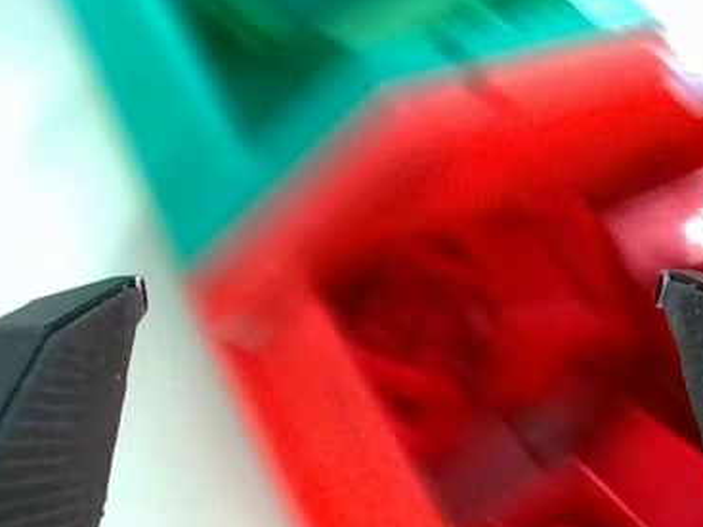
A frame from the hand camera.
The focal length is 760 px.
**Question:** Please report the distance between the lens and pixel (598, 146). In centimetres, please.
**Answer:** about 18.3 centimetres

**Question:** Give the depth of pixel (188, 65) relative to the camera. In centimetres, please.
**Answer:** about 17.4 centimetres

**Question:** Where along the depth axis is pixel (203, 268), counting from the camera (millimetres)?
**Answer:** about 163 millimetres

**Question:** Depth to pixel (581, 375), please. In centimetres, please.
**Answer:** about 18.3 centimetres

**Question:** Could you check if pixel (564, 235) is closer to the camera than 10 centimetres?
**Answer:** no

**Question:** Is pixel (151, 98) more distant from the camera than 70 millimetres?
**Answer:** yes

